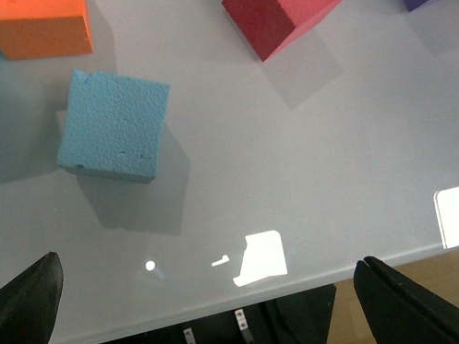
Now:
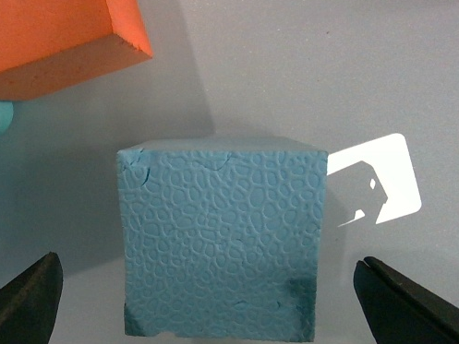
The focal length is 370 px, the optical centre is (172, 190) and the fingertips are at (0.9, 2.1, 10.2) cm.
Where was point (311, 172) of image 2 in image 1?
[162, 92]
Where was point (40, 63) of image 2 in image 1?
[40, 21]
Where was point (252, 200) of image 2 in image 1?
[134, 101]
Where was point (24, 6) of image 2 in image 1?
out of view
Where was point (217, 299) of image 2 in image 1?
[110, 149]
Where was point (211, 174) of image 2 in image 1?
[117, 86]
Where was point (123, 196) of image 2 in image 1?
[71, 88]
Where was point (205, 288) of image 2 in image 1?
[105, 142]
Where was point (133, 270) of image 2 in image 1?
[68, 127]
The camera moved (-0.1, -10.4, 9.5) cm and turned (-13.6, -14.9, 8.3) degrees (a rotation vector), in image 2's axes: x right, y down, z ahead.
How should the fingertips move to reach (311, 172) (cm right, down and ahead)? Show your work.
In image 1: (162, 92)
Lens distortion: small
Corrected for the turn = (162, 92) rotated by (13.6, 14.9, -8.3) degrees = (241, -19)
Shift in y = -19 − 172 = -191 px
Pixels from centre = -19 − 190 = -209 px
Depth = (focal length × move down − pixels from centre × move ahead) / shift = (370 × (-10.4) − (-209) × 9.5) / (-191) = (-3848 − (-1985.5)) / (-191) = -1862.5 / (-191) = 9.8 cm
Right of the camera = (x − centre x) × depth / focal length = (311 − 172) × 9.8 / 370 = 3.7 cm
Down from the camera = (y − centre y) × depth / focal length = (172 − 190) × 9.8 / 370 = -0.5 cm
Offset = (right, down, depth) − fingertips = (3.7, -0.5, 9.8) − (0.9, 2.1, 10.2) = (2.8, -2.6, -0.4) cm
Is that point where the fingertips would close? no
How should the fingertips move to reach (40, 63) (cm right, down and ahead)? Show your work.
In image 1: (40, 21)
Lens distortion: small
Corrected for the turn = (40, 21) rotated by (13.6, 14.9, -8.3) degrees = (100, -66)
Shift in y = -66 − 63 = -129 px
Pixels from centre = -66 − 190 = -256 px
Depth = (focal length × move down − pixels from centre × move ahead) / shift = (370 × (-10.4) − (-256) × 9.5) / (-129) = (-3848 − (-2432)) / (-129) = -1416 / (-129) = 11.0 cm
Right of the camera = (x − centre x) × depth / focal length = (40 − 172) × 11.0 / 370 = -3.9 cm
Down from the camera = (y − centre y) × depth / focal length = (63 − 190) × 11.0 / 370 = -3.8 cm
Offset = (right, down, depth) − fingertips = (-3.9, -3.8, 11.0) − (0.9, 2.1, 10.2) = (-4.8, -5.9, 0.8) cm
Is that point where the fingertips would close? no
